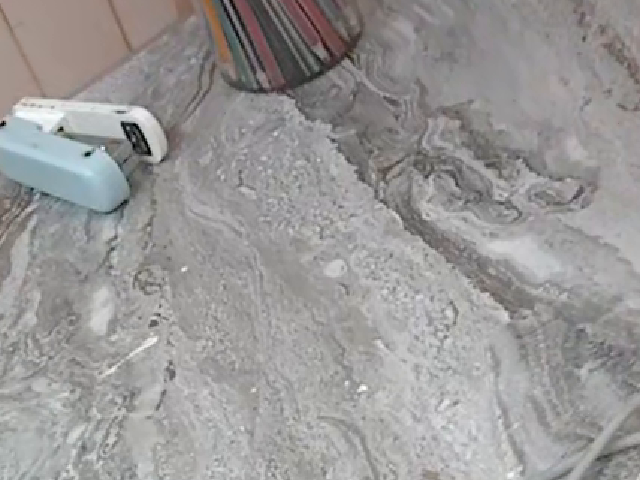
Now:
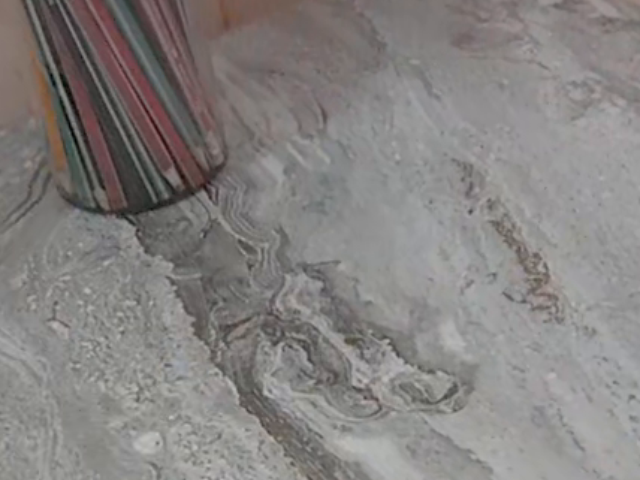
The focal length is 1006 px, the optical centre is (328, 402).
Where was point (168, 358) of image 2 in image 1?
[339, 201]
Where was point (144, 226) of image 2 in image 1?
[301, 97]
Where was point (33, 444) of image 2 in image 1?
[246, 282]
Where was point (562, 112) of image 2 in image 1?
out of view
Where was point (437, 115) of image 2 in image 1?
out of view
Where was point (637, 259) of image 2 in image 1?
out of view
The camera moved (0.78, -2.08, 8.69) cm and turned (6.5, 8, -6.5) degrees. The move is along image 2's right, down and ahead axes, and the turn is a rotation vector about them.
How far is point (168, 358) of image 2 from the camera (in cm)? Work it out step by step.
Match in image 1: (339, 201)
Lens distortion: small, but non-square pixels can throw off triangulation
Depth by eye ≈ 37.9 cm
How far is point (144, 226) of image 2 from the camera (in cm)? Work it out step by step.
Match in image 1: (301, 97)
Lens distortion: small, but non-square pixels can throw off triangulation
Depth by eye ≈ 45.2 cm
